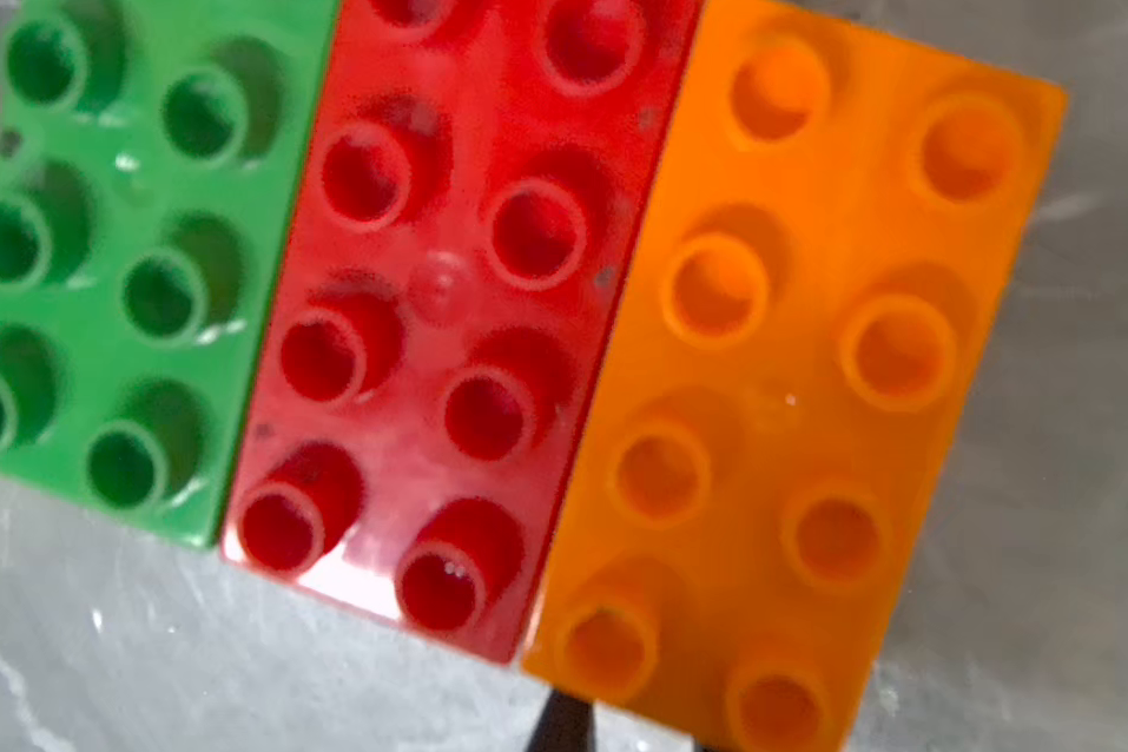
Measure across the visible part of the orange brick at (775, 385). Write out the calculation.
Actual size ≈ 3.1 cm
Edges: (613, 335), (952, 440)
Size in pixels = sqrt((952 - 613)^2 + (440 - 335)^2) = 355 px
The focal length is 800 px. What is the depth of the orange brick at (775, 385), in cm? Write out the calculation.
Depth = focal length * actual size / size in pixels = 800 * 3.1 / 355 = 7.0 cm
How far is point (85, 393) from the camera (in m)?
0.080
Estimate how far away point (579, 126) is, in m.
0.072
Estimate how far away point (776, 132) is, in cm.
6.9
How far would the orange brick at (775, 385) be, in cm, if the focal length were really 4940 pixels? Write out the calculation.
Depth = focal length * actual size / size in pixels = 4940 * 3.1 / 355 = 43.1 cm
